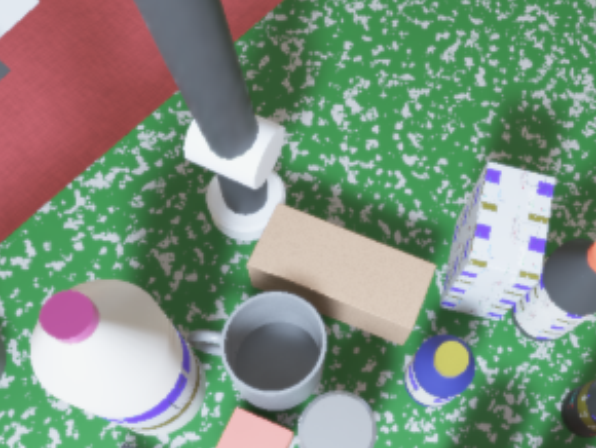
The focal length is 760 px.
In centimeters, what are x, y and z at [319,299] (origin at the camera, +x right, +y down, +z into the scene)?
(2.2, 7.3, 74.7)

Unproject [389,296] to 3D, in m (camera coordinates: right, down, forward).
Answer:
(0.088, 0.070, 0.723)

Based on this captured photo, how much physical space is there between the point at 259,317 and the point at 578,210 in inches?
14.97

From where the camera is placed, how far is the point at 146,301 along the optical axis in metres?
0.56

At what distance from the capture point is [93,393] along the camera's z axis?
53.7 cm

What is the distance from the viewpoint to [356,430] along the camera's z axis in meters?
0.64

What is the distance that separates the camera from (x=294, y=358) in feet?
2.56

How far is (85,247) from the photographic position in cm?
82.9

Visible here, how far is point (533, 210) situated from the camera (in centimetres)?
66.1

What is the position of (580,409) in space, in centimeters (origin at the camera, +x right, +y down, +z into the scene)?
(27.1, 18.1, 70.0)

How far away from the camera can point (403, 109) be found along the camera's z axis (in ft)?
2.89

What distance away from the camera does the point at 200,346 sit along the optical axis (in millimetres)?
744

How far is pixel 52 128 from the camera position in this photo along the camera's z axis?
1703 millimetres
